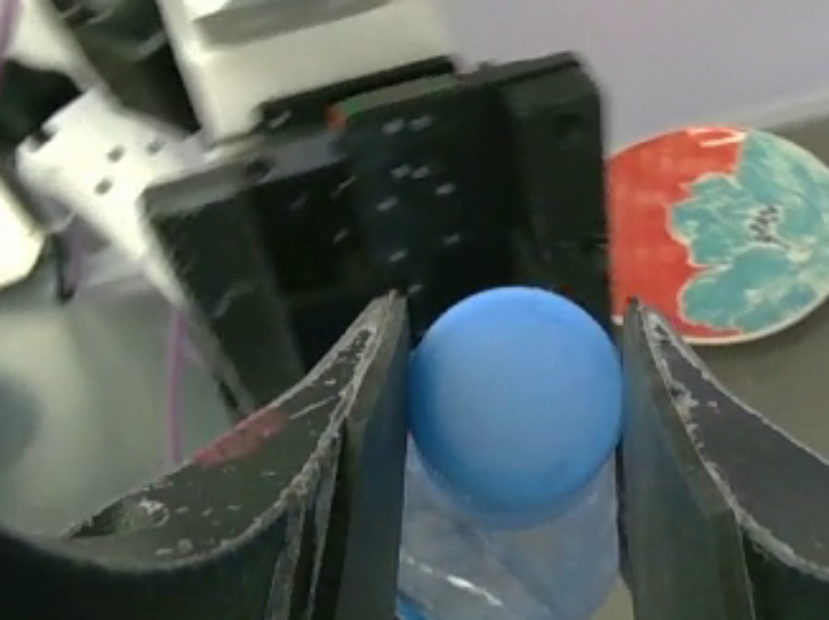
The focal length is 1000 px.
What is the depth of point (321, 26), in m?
0.22
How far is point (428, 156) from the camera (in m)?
0.23
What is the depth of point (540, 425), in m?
0.14
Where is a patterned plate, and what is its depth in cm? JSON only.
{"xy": [733, 222], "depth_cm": 77.5}
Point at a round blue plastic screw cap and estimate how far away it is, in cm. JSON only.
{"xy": [512, 374], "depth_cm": 14.0}
